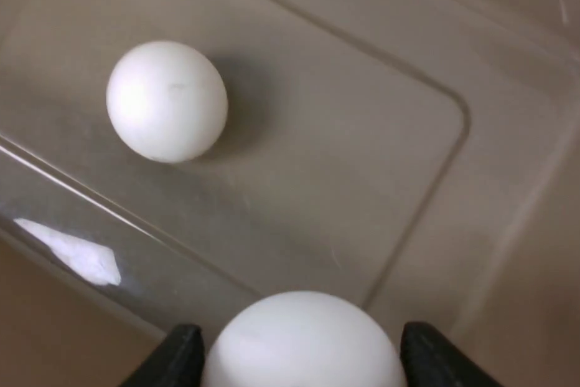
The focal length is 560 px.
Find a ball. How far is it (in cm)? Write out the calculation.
Position in the image: (166, 90)
Edge pixels: (106, 101), (227, 101)
Apparent size = 227 - 106 = 121 px
Real size ≈ 3.9 cm
Distance from the camera = focal length * real size / apparent size = 560 * 3.9 / 121 = 18.0 cm
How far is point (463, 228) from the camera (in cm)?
20.0
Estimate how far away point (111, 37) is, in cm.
21.3
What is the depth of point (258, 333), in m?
0.101
